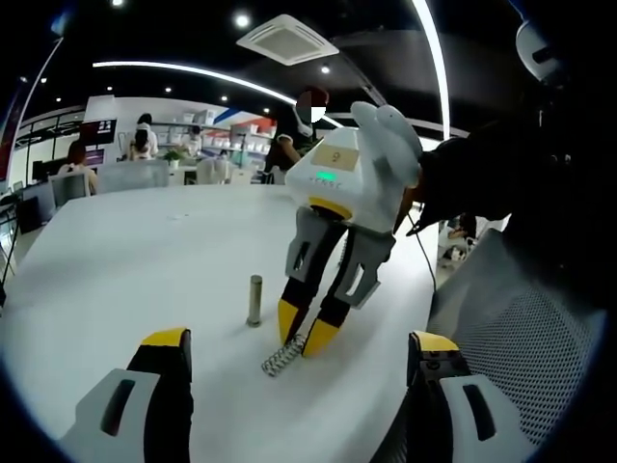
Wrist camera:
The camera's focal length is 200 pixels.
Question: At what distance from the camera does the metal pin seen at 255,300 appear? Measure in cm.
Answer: Close to 18.7 centimetres.

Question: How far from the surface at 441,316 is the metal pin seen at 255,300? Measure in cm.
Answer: Estimated: 28.2 centimetres.

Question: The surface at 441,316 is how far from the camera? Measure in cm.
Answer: 25.6 centimetres or so.

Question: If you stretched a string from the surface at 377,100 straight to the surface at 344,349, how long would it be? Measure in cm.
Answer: Best guess: 458.0 centimetres.

